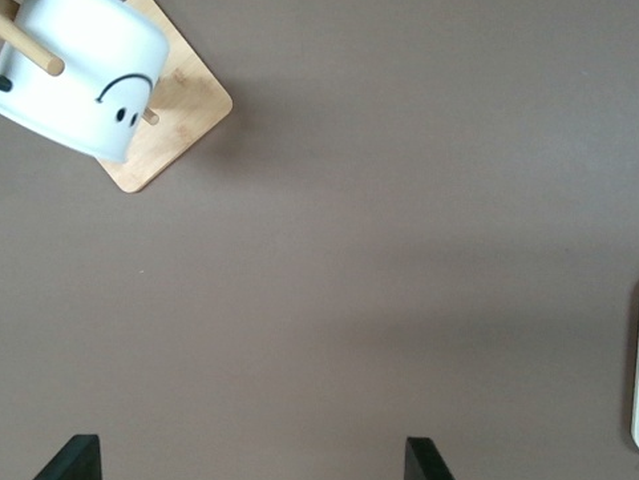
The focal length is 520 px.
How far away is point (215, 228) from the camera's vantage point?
23.03 inches

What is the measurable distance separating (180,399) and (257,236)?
0.219 metres

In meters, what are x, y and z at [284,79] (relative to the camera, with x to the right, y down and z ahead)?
(-0.039, -0.176, 0.573)

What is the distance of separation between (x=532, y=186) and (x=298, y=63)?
0.290m

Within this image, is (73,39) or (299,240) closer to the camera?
(73,39)

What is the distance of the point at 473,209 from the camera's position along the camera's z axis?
0.586 m

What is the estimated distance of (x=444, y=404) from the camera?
604 mm

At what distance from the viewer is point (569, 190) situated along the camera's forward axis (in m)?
0.585

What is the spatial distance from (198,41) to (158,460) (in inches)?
19.45

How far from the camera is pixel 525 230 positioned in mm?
588

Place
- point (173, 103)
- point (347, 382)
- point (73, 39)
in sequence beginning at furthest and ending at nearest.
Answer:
point (347, 382) > point (173, 103) > point (73, 39)

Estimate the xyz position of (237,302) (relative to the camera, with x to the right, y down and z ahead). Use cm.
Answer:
(-9.6, 7.3, 59.2)

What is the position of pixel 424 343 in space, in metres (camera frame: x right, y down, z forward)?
(0.120, 0.120, 0.598)

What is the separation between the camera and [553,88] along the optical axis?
576 mm

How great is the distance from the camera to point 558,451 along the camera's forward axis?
60.9 centimetres

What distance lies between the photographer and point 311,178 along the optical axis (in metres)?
0.582

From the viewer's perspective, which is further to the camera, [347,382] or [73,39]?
[347,382]

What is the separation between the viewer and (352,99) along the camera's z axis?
0.575 m

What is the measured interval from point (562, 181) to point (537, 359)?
20.3 cm

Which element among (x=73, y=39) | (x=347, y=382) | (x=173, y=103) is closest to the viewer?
(x=73, y=39)

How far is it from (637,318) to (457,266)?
211mm

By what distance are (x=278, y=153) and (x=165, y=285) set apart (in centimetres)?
20.0
